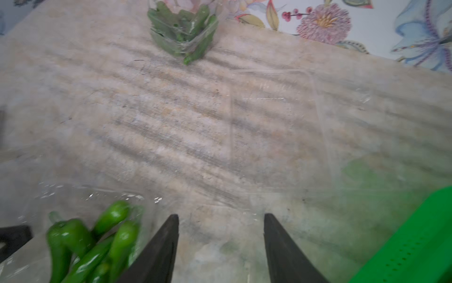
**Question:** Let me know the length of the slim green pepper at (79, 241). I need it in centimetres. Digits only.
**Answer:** 3.9

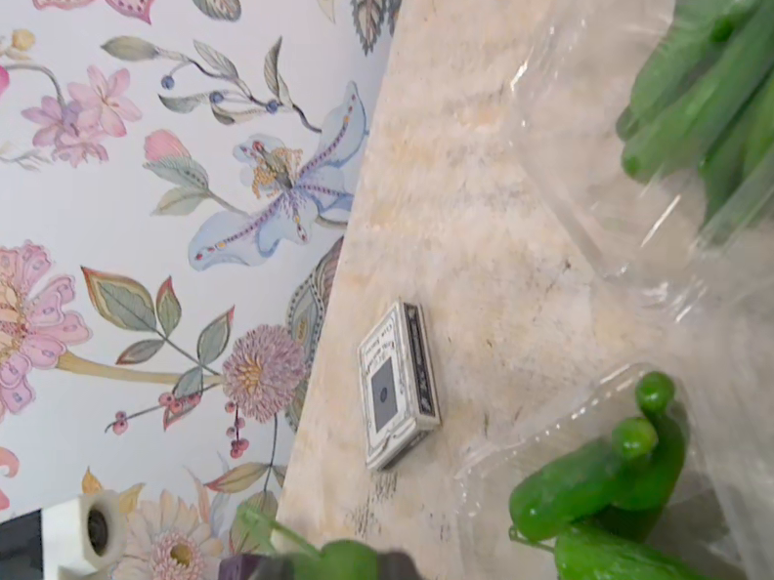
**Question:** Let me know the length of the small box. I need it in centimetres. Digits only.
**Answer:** 9.1

